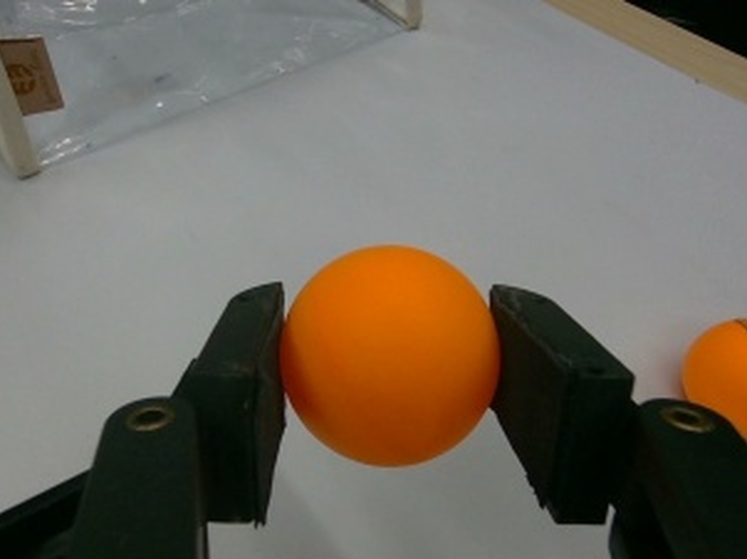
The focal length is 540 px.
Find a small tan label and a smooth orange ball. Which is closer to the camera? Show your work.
Small tan label: pixel (25, 55), depth ≈ 21.7 cm
Smooth orange ball: pixel (389, 352), depth ≈ 7.6 cm
Depths: 7.6 < 21.7
Answer: smooth orange ball
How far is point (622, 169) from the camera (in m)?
0.27
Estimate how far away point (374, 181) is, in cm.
25.5
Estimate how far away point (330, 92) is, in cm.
29.5
